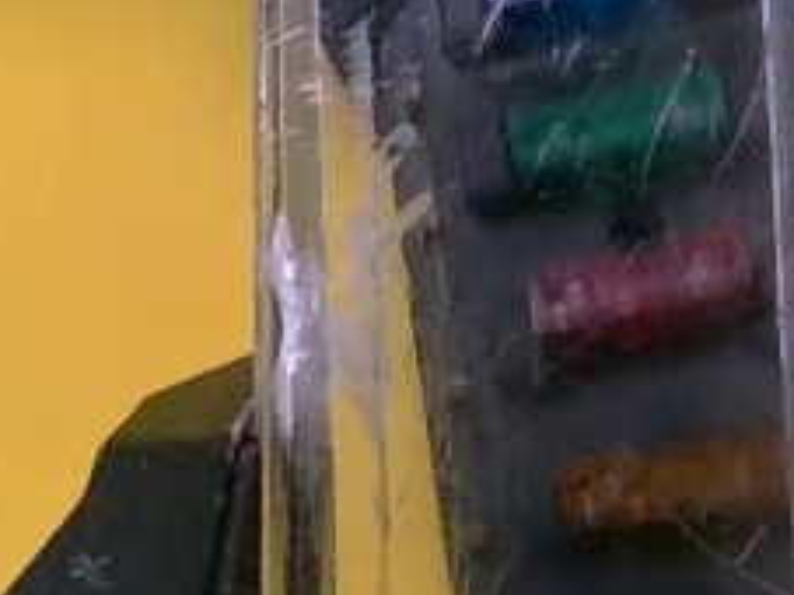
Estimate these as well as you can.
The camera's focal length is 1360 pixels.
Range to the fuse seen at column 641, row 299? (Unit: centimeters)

~10.1 cm.

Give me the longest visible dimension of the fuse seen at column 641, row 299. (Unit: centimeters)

~1.7 cm.

